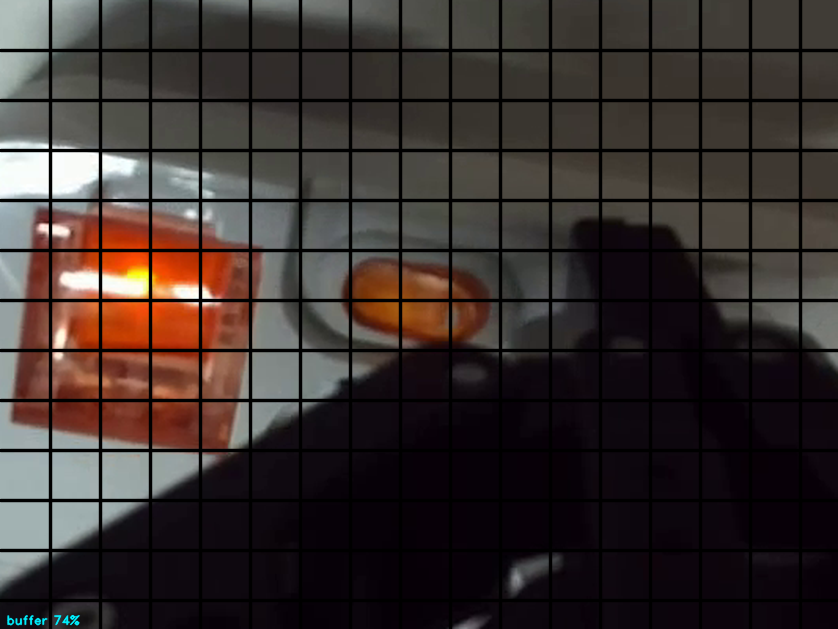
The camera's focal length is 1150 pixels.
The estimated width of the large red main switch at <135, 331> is thirty-three millimetres.
